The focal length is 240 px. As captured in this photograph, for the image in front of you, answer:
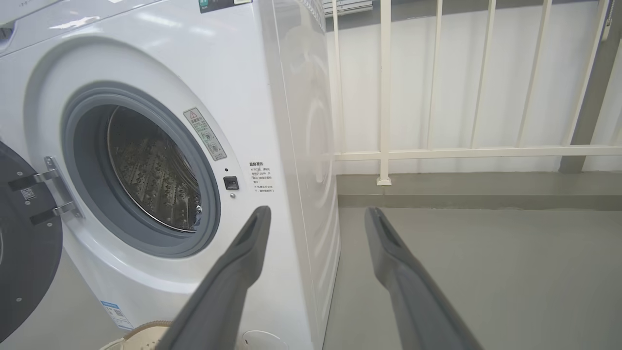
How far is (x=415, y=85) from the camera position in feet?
3.66

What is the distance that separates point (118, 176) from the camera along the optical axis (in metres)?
0.54

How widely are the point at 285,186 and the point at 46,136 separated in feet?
1.58

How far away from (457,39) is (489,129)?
1.429 ft

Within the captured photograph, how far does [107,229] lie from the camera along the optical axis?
50.4 centimetres

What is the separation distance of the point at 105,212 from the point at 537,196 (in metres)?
1.49

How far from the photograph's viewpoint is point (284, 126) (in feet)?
1.07

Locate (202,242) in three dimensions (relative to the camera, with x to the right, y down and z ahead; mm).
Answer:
(-200, 90, 446)

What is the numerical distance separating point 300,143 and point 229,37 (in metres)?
0.17

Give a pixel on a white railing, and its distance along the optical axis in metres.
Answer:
[384, 97], 1.096 metres

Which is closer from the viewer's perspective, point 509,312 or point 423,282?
point 423,282

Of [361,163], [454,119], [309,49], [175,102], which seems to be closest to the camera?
[175,102]

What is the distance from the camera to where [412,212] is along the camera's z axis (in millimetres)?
1110

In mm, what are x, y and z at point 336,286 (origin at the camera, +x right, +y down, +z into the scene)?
(86, 291, 753)

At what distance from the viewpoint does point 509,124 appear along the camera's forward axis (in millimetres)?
1080

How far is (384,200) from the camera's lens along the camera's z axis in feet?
3.80

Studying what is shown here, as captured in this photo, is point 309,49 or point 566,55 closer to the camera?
point 309,49

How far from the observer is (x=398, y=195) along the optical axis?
113.4 cm
